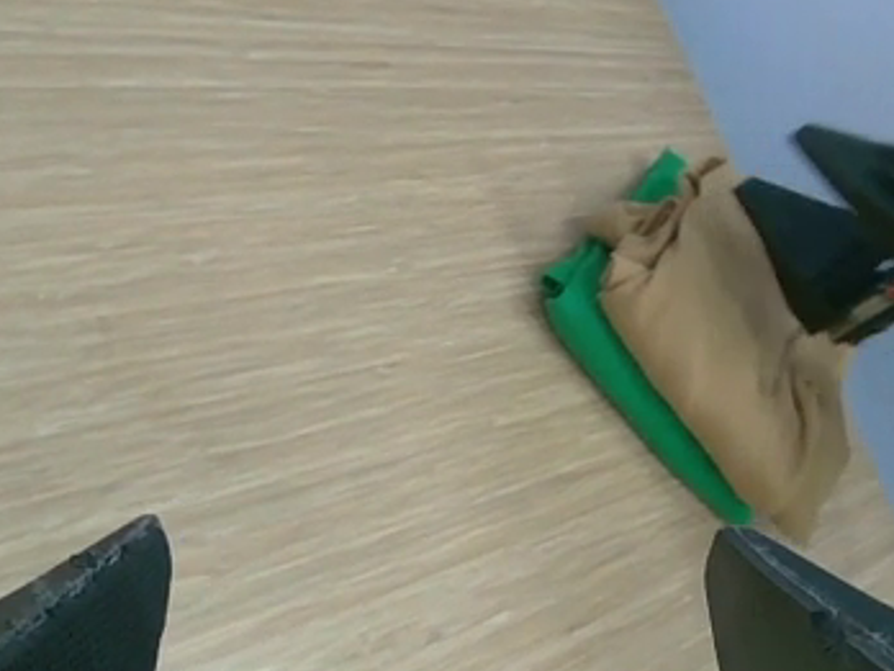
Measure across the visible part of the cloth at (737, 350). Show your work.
Actual span ≈ 18.8 cm
Edge pixels: (645, 203), (828, 495)
Span in pixels = √((828 − 645)² + (495 − 203)²) = 345 px
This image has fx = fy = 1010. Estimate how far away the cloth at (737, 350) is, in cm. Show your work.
Distance = focal length × actual span ÷ span in pixels = 1010 × 18.8 ÷ 345 = 55.0 cm
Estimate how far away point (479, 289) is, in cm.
53.4
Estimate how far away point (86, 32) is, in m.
0.451
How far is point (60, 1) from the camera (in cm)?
44.8
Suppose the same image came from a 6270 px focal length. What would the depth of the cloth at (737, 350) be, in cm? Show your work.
Distance = focal length × actual span ÷ span in pixels = 6270 × 18.8 ÷ 345 = 341.7 cm
